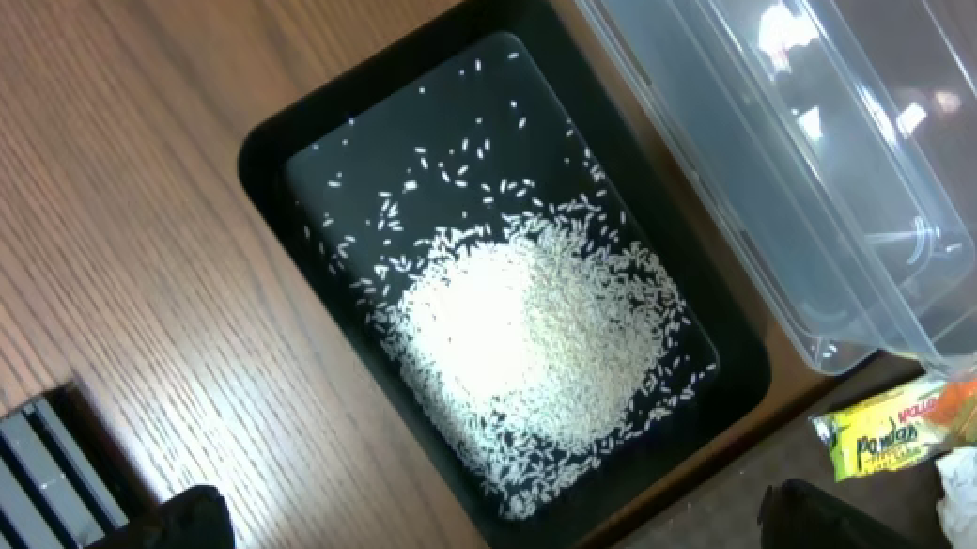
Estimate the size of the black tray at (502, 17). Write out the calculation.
Real size ≈ 28.8 cm
Edge pixels: (372, 59), (653, 482)
Apparent size = √((653 − 372)² + (482 − 59)²) = 508 px
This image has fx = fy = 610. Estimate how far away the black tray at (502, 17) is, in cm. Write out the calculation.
Distance from the camera = focal length × real size / apparent size = 610 × 28.8 / 508 = 34.6 cm
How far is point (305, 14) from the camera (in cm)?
33.7
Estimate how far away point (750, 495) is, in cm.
37.4
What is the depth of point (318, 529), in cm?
34.2
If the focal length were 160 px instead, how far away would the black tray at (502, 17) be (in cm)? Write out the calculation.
Distance from the camera = focal length × real size / apparent size = 160 × 28.8 / 508 = 9.1 cm
